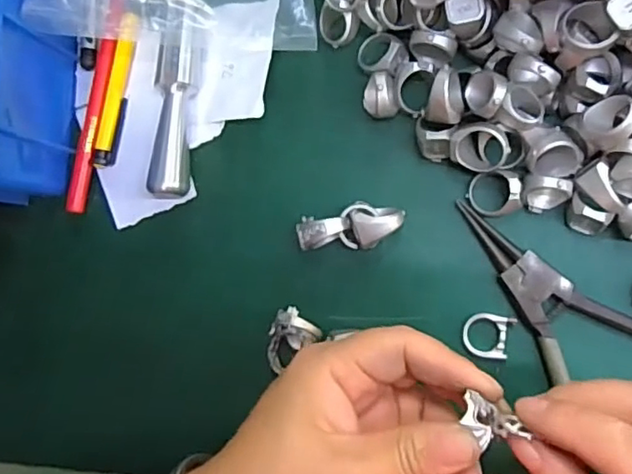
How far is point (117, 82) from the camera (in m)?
0.320
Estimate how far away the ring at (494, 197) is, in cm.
29.9
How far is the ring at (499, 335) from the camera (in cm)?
29.4
